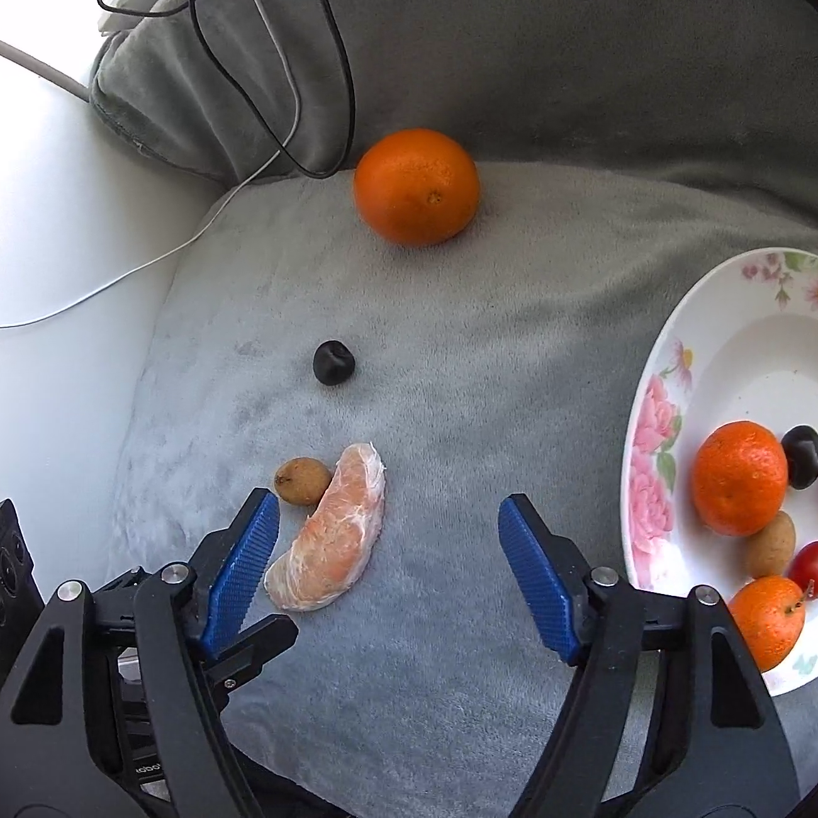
1. Which is farther away in this picture, the dark cherry at (331, 362) or the floral plate?
The dark cherry.
2. Depth reading at the brown fruit at (303, 478)?
About 19.0 centimetres.
3. check: width of the brown fruit at (303, 478) < 1.2 centimetres?
No.
4. the dark cherry at (331, 362), width
About 2.3 centimetres.
